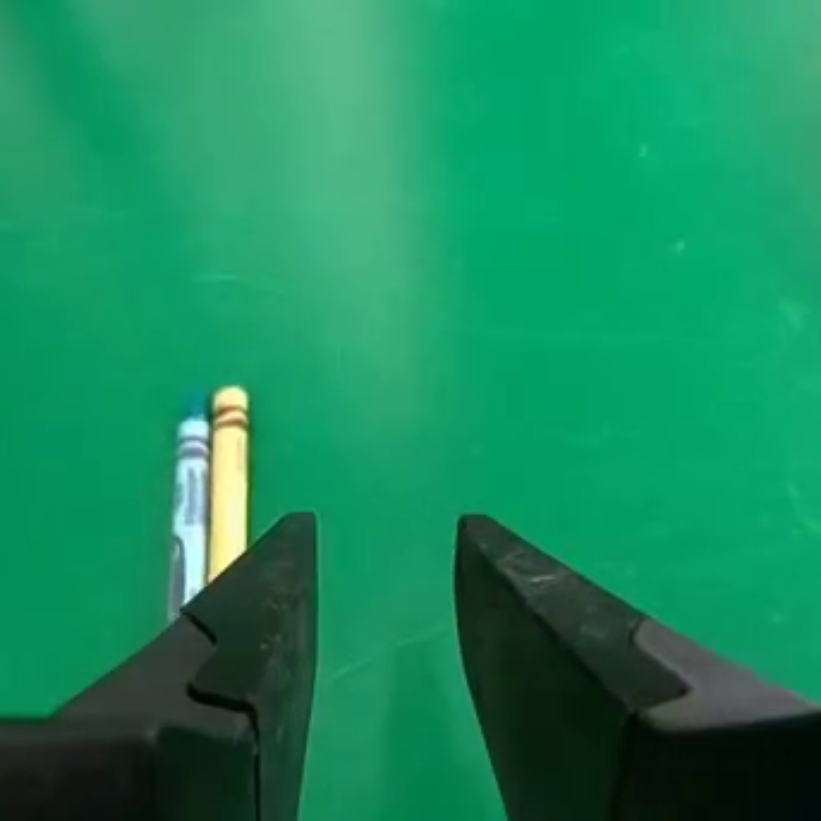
side shift to align with the blue crayon located at <192, 470> (millimeters; count right as positive): -43
the blue crayon located at <192, 470> approach depth from fingertips (millimeters): 76
the yellow-green crayon located at <228, 408> L-R distance from jaws (millimeters; positive means right): -36
